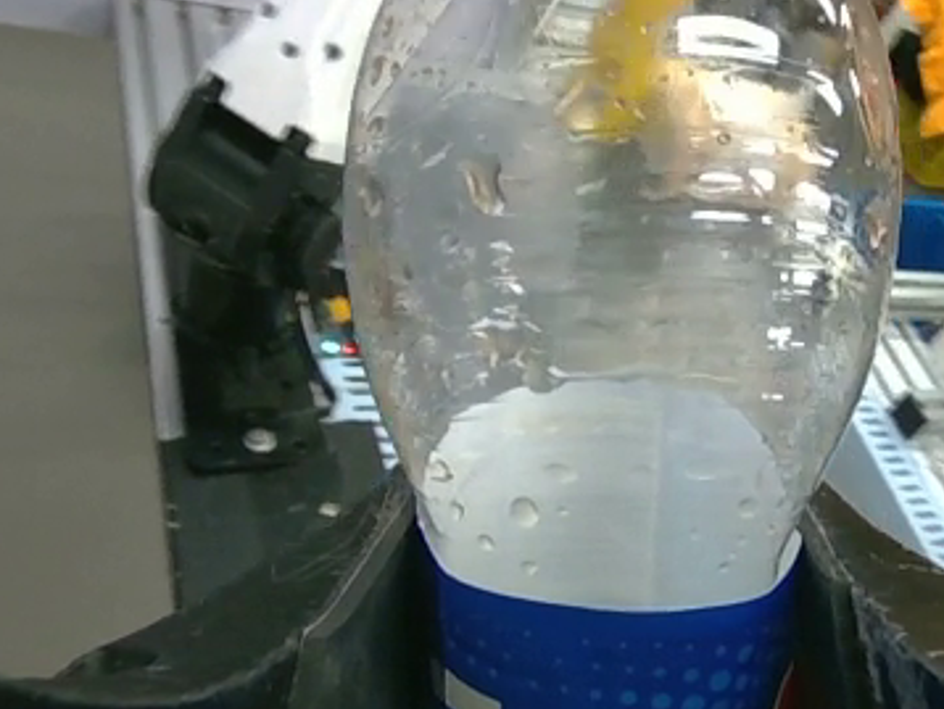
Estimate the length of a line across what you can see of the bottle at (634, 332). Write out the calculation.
Real size ≈ 5.0 cm
Endpoints: (359, 332), (879, 332)
Size in pixels = 879 - 359 = 520 px
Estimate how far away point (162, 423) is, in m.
0.525
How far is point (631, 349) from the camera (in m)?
0.091
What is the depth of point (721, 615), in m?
0.097
